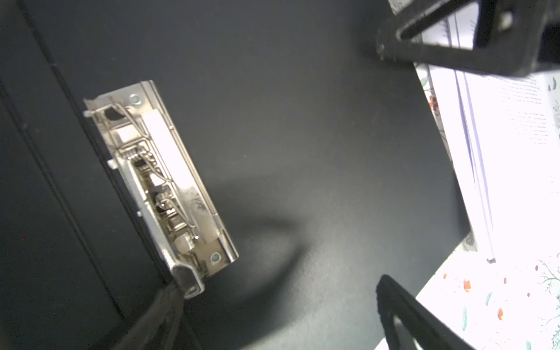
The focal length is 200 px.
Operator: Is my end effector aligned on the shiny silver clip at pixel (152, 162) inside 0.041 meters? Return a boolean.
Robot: False
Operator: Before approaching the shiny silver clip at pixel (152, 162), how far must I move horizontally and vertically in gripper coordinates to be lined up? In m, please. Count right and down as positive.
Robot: [-0.06, -0.05]
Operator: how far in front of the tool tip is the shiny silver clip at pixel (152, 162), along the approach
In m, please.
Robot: 0.03
